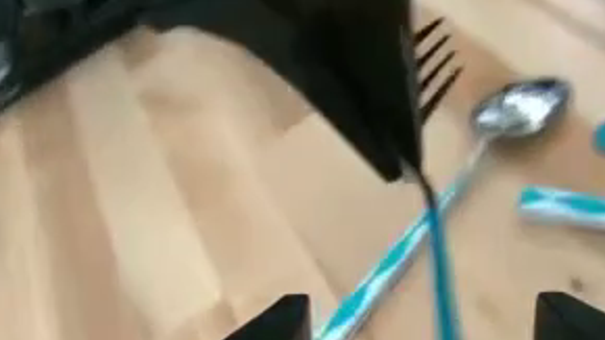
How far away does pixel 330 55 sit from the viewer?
0.17 m

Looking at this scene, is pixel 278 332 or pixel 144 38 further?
pixel 144 38

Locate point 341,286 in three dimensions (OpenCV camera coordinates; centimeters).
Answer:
(1.7, 5.0, 28.8)

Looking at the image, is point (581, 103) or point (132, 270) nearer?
point (581, 103)

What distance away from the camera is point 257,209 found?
342 mm

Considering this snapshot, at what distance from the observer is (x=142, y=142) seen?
1.397 ft

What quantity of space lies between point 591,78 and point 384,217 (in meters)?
0.12

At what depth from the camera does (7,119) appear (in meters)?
0.52

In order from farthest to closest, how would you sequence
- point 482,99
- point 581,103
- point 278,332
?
point 482,99 → point 581,103 → point 278,332

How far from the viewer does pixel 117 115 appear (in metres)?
0.46

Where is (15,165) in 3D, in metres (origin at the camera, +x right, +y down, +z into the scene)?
(-0.191, -0.002, 0.471)

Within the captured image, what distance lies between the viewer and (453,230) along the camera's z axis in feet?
0.93

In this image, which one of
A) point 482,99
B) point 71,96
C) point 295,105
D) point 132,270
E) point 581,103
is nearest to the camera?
point 581,103

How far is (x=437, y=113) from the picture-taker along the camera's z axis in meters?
0.33

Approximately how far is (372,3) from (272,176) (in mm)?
204

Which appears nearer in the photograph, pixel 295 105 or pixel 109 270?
pixel 109 270

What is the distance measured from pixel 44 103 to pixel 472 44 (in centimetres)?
31.8

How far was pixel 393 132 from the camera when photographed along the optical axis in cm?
17.9

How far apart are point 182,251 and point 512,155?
0.550ft

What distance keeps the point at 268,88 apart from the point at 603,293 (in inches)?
9.30

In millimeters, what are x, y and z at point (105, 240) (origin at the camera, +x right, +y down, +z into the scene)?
(-106, 39, 375)

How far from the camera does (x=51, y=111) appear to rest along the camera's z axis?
1.643ft

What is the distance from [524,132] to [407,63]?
0.15 metres
